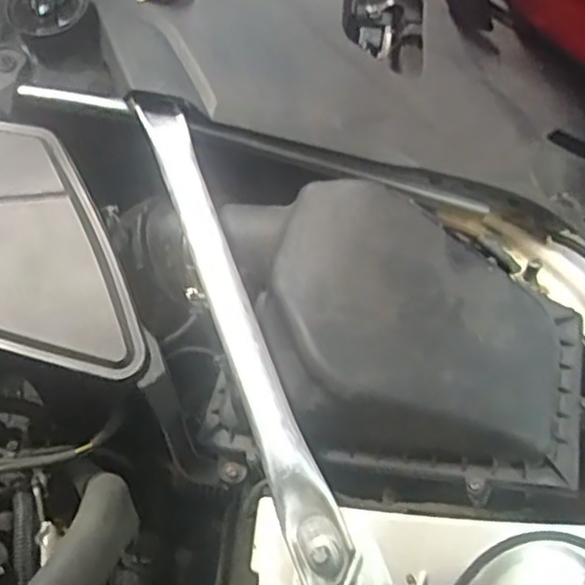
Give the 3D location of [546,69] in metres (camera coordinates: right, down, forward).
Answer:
(0.238, -0.209, 0.694)

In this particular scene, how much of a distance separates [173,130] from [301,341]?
0.733 feet

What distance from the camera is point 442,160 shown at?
60.2 centimetres

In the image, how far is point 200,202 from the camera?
547 mm

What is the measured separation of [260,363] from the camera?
480 millimetres

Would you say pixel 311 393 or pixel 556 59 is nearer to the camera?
pixel 311 393

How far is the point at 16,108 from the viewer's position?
60.2 centimetres

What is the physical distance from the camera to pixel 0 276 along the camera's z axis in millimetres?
521

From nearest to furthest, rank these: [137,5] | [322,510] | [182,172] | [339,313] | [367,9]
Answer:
[322,510] < [339,313] < [182,172] < [137,5] < [367,9]

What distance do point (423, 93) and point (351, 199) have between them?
0.150 m

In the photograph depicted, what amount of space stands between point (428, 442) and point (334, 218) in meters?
0.181

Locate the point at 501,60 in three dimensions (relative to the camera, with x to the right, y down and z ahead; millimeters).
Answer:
(193, -214, 681)

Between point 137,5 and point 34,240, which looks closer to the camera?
point 34,240

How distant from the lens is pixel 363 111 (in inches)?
24.51

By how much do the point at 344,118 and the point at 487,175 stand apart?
129 millimetres

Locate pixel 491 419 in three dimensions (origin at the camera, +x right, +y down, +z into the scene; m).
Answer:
(0.134, 0.086, 0.475)

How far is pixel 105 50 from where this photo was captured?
2.000ft

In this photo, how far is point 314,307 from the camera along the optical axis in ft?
1.631

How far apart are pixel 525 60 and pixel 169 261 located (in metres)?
0.385

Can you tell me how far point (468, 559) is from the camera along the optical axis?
17.35 inches

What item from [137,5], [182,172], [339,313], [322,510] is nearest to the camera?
[322,510]

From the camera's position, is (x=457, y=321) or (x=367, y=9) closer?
(x=457, y=321)

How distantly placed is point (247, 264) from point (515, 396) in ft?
0.745
